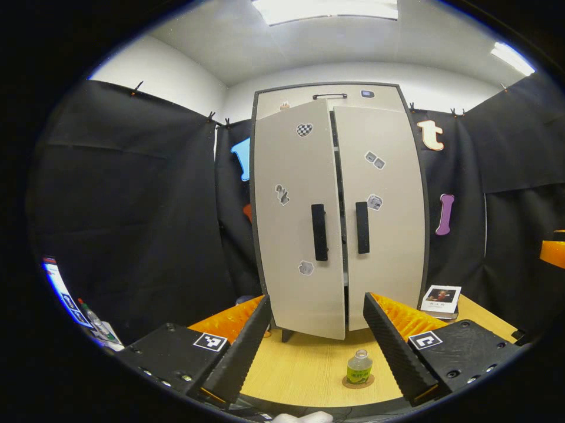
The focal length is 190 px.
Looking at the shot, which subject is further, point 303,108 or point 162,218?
point 162,218

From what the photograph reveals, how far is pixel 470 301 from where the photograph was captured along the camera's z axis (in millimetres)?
430

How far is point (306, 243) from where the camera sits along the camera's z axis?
473mm

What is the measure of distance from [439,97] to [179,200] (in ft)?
6.858

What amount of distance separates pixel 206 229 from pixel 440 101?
2.089 m

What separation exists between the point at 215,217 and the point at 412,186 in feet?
3.823

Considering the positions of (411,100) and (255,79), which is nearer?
(411,100)

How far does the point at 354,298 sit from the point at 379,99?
2.290 ft

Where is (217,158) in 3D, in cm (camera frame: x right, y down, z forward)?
(-48.9, -42.7, 128.9)

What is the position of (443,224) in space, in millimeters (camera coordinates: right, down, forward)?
(908, 84, 800)

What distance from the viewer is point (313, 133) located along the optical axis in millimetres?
441

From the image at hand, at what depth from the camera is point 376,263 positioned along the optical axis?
0.423 m

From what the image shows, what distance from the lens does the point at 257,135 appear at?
0.554 m

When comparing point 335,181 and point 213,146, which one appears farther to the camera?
point 213,146

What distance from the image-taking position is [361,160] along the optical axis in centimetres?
41.8

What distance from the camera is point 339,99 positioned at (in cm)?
49.8

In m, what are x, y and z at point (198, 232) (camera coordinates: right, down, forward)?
(-0.529, 0.143, 1.090)

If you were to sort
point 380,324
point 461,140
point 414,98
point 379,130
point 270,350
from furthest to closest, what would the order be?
point 414,98 > point 461,140 > point 270,350 > point 379,130 > point 380,324

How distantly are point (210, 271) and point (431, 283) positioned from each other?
4.592ft

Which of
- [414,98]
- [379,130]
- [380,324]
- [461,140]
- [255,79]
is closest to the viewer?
[380,324]

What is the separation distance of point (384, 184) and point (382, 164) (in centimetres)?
5.9

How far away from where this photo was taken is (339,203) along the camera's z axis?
0.432m

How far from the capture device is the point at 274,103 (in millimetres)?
554
